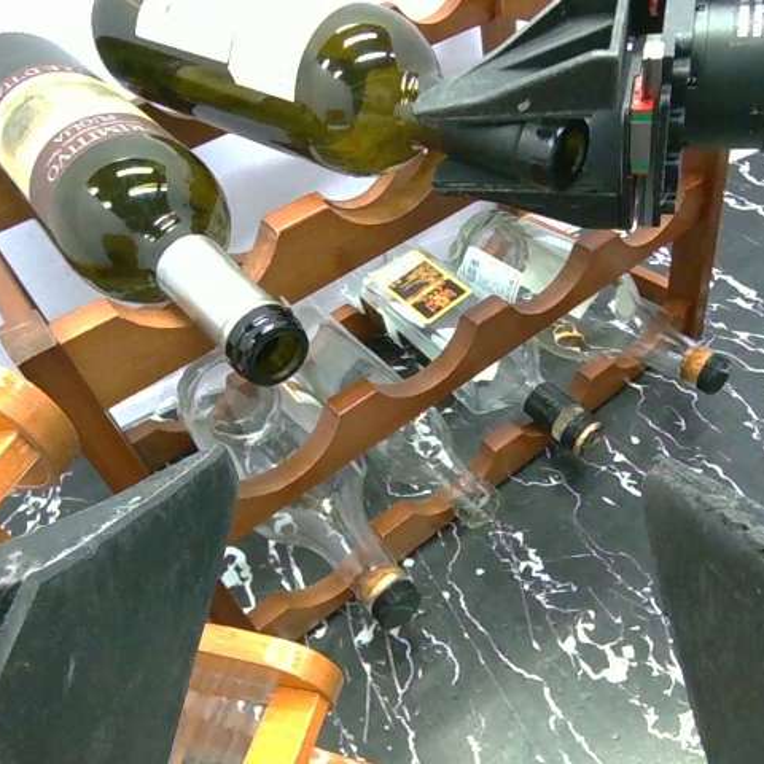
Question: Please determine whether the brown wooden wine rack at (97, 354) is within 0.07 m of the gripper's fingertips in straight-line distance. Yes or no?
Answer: No.

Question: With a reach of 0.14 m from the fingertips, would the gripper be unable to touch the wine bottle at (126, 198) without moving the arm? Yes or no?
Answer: Yes.

